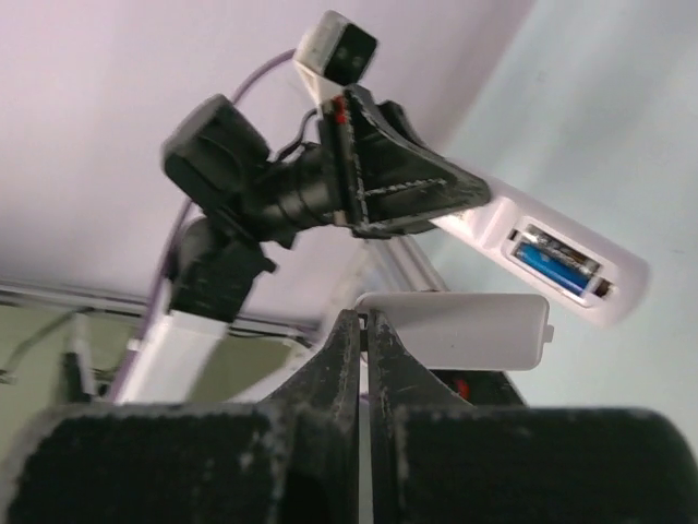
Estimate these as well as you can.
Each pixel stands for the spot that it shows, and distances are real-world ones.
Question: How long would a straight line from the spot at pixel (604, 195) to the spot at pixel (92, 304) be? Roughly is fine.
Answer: 707 mm

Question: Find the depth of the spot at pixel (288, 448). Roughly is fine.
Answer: 32 mm

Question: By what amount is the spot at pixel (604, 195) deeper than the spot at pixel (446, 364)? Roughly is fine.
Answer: 295 mm

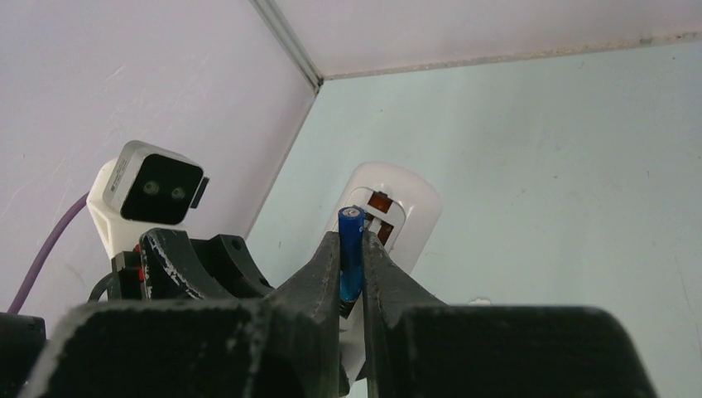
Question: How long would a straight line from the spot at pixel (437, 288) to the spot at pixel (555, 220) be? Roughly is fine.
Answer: 182 mm

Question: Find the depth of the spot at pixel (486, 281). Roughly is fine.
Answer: 473 mm

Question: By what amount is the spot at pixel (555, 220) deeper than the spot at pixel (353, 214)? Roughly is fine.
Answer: 339 mm

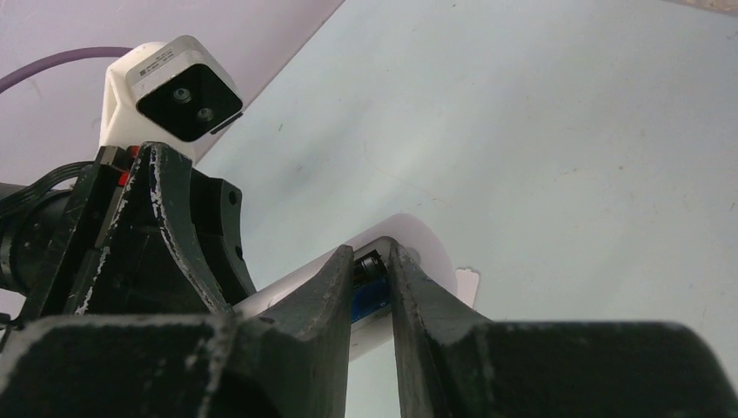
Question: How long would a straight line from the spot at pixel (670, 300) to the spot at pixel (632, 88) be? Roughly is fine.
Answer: 259 mm

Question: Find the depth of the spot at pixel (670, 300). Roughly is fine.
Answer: 361 mm

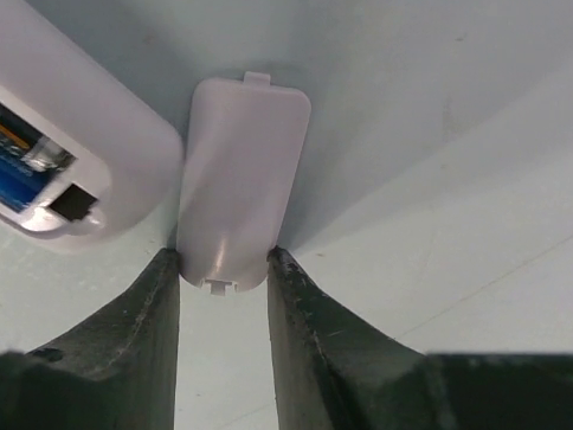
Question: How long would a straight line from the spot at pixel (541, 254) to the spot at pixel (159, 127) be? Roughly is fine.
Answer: 126 mm

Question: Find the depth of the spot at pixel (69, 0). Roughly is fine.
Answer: 96 mm

